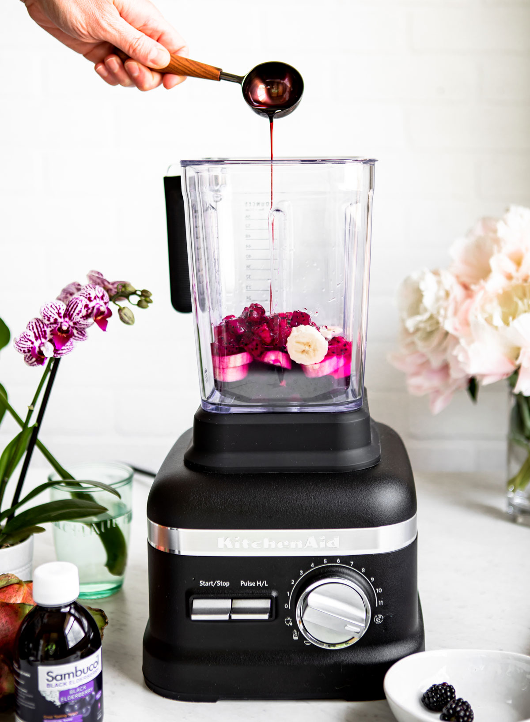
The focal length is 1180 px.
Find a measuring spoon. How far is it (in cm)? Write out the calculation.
Location: (255, 85)
Endpoints: (113, 50), (300, 95)
Span in the image = sqrt((300 - 113)^2 + (95 - 50)^2) = 192 px
Actual span ≈ 16.4 cm
Depth = focal length * actual span / span in the image = 1180 * 16.4 / 192 = 100.8 cm
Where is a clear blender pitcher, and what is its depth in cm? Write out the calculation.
Location: (278, 281)
Endpoints: (276, 159), (282, 411)
Span in the image = sqrt((282 - 276)^2 + (411 - 159)^2) = 252 px
Actual span ≈ 20.3 cm
Depth = focal length * actual span / span in the image = 1180 * 20.3 / 252 = 95.1 cm
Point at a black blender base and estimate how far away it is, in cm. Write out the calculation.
Location: (278, 672)
Endpoints: (144, 676), (424, 648)
Span in the image = sqrt((424 - 144)^2 + (676 - 648)^2) = 281 px
Actual span ≈ 21.6 cm
Depth = focal length * actual span / span in the image = 1180 * 21.6 / 281 = 90.7 cm
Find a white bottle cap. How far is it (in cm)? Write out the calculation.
Location: (55, 583)
Endpoints: (33, 599), (77, 569)
Span in the image = sqrt((77 - 33)^2 + (599 - 569)^2) = 53 px
Actual span ≈ 3.6 cm
Depth = focal length * actual span / span in the image = 1180 * 3.6 / 53 = 80.2 cm
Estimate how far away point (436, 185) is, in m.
1.430
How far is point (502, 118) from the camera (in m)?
1.408
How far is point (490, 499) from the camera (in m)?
1.350
